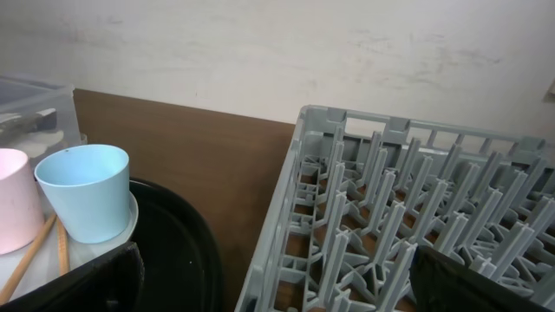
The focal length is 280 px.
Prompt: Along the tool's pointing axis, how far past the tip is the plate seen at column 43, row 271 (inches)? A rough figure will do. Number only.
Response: 5

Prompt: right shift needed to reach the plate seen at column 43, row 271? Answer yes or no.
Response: no

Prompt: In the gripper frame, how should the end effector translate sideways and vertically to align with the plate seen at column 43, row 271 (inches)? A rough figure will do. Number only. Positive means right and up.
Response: -9, -5

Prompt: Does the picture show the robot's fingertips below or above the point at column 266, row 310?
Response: above

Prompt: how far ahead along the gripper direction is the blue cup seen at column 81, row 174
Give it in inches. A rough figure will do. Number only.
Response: 7

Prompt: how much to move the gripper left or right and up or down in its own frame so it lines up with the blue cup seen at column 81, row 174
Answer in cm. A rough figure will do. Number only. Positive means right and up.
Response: -20, -7

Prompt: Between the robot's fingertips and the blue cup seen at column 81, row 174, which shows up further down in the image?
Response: the robot's fingertips

